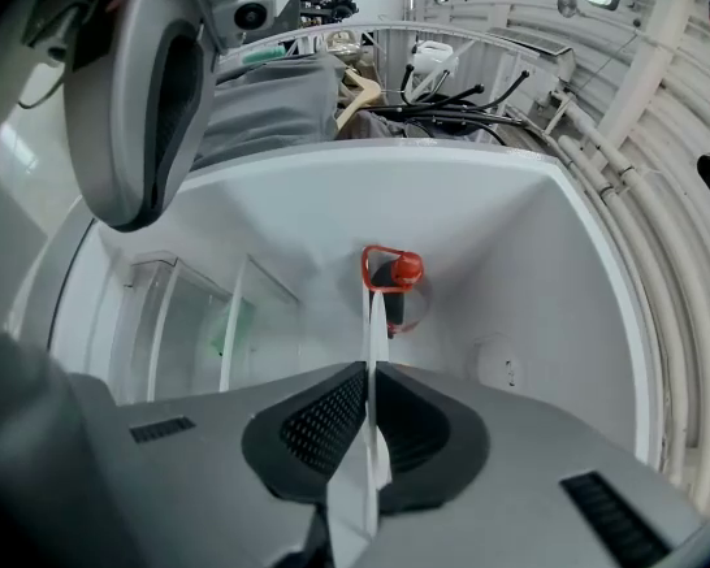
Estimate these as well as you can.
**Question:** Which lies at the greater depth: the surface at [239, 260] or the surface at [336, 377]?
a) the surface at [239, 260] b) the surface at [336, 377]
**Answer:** a

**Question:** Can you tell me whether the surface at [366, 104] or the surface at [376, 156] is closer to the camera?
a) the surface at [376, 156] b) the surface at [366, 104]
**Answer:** a

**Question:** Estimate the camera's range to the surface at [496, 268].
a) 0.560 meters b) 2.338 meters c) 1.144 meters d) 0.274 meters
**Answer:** d

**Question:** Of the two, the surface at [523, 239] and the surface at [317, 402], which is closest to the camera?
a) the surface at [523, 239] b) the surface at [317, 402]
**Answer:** b

